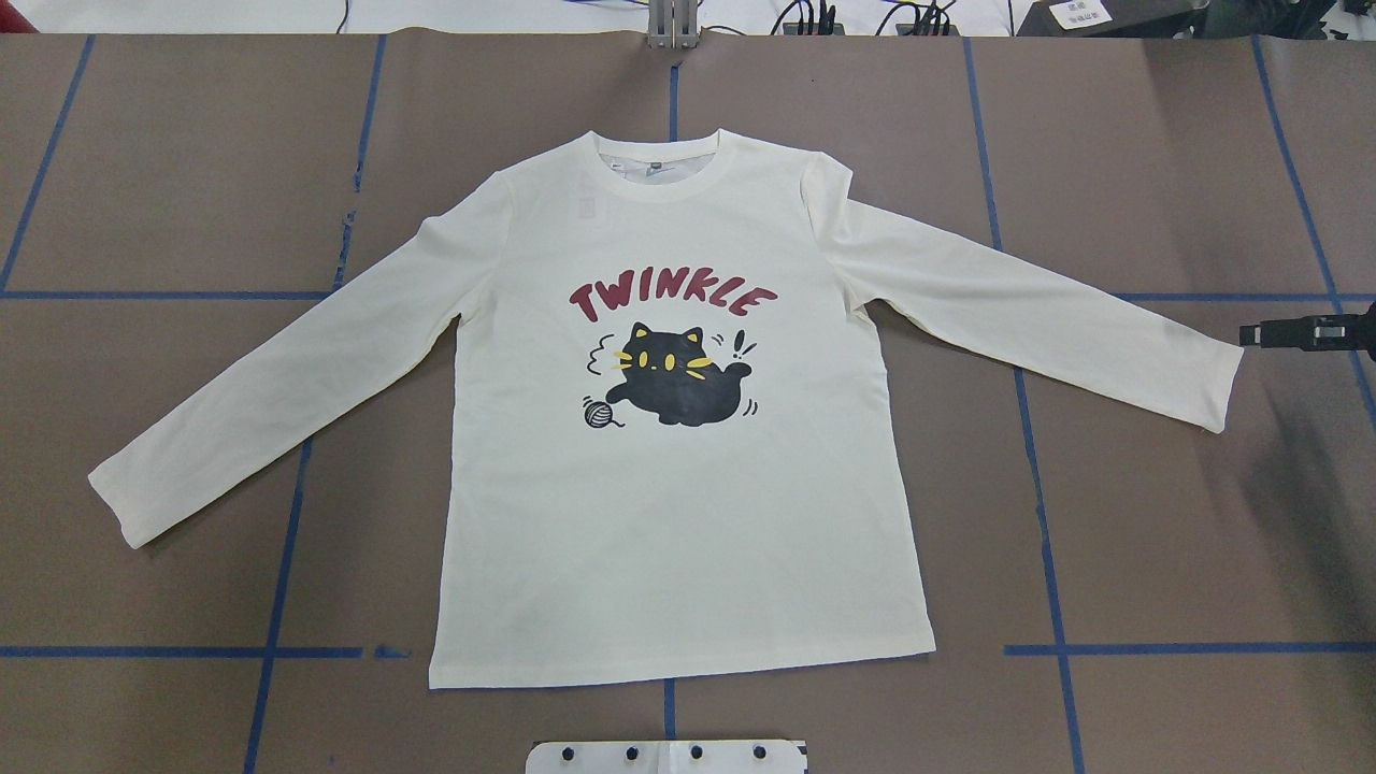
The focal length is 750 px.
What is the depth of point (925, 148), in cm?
98.1
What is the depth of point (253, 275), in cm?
90.1
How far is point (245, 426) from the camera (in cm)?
83.2
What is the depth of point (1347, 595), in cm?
79.0
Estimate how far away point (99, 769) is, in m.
0.709
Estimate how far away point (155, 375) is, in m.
0.856
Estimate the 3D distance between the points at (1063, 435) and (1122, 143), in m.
0.424
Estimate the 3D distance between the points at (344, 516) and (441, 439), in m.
0.126
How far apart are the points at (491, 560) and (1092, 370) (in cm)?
70.3
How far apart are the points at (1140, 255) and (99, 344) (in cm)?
124.5
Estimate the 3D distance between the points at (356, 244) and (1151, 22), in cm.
117.4
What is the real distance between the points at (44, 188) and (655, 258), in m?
0.767
